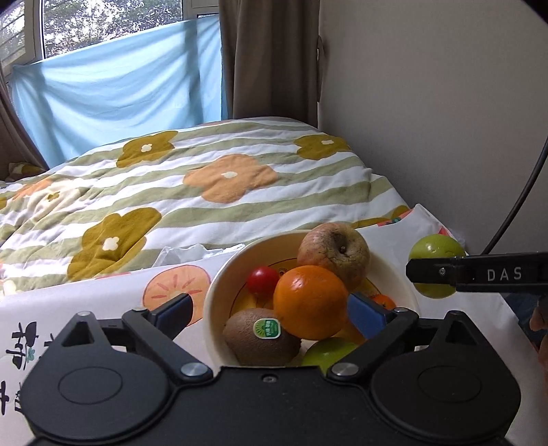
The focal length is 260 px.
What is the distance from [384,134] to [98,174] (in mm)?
1170

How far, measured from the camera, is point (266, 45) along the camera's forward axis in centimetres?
102.2

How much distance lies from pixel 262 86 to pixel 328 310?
132.8cm

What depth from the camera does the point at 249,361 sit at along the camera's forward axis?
189mm

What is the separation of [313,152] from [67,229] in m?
0.893

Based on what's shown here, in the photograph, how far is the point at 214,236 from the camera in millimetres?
583

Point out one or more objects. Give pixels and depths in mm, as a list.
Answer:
- wrinkled brownish apple [334,252]: 221 mm
- white printed cloth [86,305]: 240 mm
- deep ceramic bowl [219,292]: 232 mm
- green sticker [262,334]: 187 mm
- green-striped flower quilt [206,178]: 766 mm
- small red tomato [263,281]: 243 mm

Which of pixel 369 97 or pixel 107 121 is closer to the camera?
pixel 369 97

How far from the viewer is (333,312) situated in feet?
0.573

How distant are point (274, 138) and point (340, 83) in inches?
18.68

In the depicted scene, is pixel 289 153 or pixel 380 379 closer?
pixel 380 379

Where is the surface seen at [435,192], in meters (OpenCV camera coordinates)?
(0.578, -0.159, 0.746)

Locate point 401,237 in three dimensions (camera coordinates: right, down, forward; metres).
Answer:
(0.185, 0.000, 0.326)

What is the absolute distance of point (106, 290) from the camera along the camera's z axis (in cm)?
25.9

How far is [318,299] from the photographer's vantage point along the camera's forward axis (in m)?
0.175

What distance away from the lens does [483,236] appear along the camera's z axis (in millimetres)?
582

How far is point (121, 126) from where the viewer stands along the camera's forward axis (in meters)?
1.182
